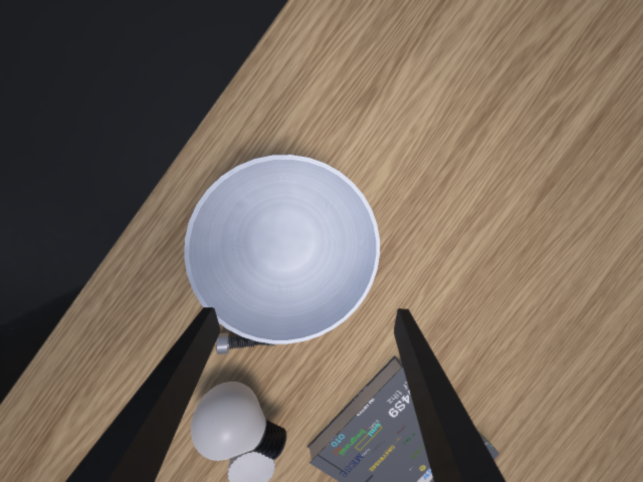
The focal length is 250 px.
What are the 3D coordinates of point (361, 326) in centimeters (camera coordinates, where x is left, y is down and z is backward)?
(-4.3, 9.3, -27.1)

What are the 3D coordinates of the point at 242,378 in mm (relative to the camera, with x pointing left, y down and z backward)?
(80, 139, -254)

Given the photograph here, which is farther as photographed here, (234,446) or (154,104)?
(154,104)

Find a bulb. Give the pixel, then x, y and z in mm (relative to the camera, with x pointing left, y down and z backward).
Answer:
(234,425), at (71, 150, -204)

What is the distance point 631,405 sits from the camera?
1.296ft

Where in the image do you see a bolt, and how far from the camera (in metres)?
(234, 342), 0.232 metres

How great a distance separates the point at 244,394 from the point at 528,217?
355mm

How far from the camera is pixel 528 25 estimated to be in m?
0.247

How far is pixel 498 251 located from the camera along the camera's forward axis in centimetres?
28.9

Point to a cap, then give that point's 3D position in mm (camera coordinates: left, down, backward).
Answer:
(250, 468), at (69, 222, -244)

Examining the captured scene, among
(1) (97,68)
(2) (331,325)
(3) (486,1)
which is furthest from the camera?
(1) (97,68)

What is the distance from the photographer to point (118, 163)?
0.818m

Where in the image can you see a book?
(377,435)

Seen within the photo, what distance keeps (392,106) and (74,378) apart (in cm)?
37.7

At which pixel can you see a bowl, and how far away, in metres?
[281, 249], 0.234 metres

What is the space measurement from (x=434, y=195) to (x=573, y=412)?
0.407 m

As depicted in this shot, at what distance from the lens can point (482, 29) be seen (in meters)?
0.239

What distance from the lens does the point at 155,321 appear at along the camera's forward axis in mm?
227

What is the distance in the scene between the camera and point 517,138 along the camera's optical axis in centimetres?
26.7

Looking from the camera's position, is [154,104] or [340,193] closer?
[340,193]

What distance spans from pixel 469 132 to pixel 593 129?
162 mm

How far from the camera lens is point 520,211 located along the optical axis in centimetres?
28.5
